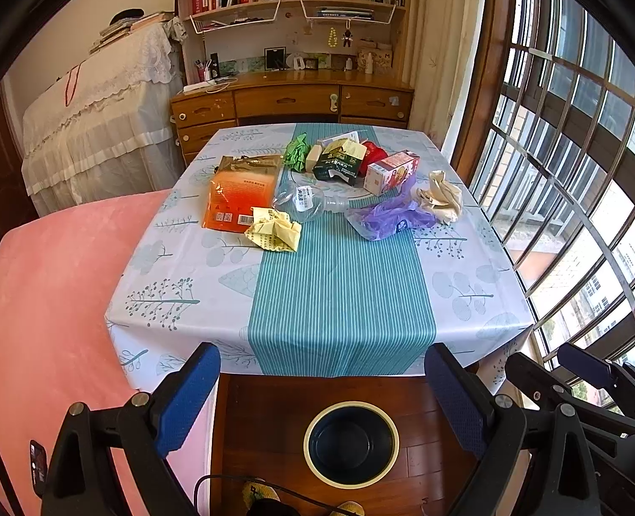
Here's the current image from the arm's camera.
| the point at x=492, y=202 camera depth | 95.2 cm |
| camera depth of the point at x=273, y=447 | 68.3 cm |
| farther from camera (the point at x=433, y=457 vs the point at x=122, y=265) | the point at x=433, y=457 |
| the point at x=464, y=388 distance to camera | 7.2 cm |
